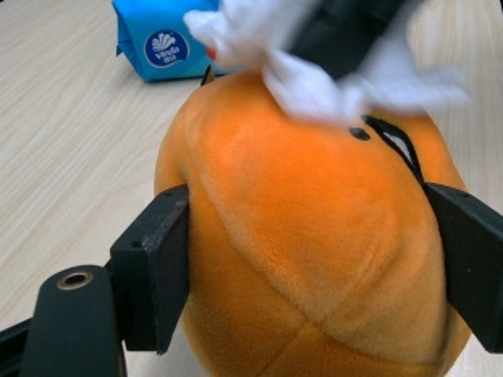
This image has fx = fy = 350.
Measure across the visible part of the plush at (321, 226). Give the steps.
Actual size ≈ 5.6 cm
Endpoints: (189, 253), (429, 205)
Size in the image = √((429 − 189)² + (253 − 205)²) = 245 px
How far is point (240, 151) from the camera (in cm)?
7.4
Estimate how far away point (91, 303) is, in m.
0.057
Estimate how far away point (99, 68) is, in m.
0.328
